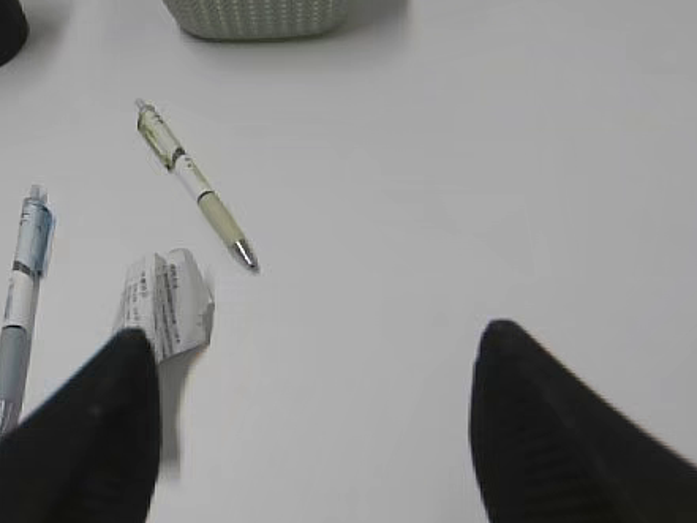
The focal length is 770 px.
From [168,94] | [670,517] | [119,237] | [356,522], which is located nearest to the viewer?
[670,517]

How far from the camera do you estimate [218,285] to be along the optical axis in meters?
0.399

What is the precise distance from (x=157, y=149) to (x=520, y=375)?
0.382 meters

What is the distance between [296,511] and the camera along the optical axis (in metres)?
0.335

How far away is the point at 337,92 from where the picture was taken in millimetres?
481

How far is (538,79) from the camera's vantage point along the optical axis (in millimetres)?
487

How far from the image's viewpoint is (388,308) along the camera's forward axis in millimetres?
391

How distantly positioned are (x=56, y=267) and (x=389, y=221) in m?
0.179

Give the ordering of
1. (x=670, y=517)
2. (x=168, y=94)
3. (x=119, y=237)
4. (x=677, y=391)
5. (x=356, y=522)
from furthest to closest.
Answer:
(x=168, y=94) > (x=119, y=237) > (x=677, y=391) > (x=356, y=522) > (x=670, y=517)

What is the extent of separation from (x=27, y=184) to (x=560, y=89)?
1.062ft

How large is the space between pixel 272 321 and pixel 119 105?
7.33 inches

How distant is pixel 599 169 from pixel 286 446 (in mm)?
237

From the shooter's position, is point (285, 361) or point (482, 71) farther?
point (482, 71)

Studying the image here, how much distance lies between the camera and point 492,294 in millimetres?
397

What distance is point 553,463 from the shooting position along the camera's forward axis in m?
0.089

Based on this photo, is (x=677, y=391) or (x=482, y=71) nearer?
(x=677, y=391)

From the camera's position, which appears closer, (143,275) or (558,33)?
(143,275)

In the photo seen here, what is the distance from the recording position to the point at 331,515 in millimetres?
334

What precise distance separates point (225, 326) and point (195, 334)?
0.017 m

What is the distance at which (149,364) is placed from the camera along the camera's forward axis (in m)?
0.112

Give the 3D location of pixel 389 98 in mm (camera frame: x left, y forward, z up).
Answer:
(-25, 477, 101)

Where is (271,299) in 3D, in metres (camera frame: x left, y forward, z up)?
(0.039, 0.394, -0.019)

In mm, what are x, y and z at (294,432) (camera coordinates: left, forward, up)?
(24, 355, -77)
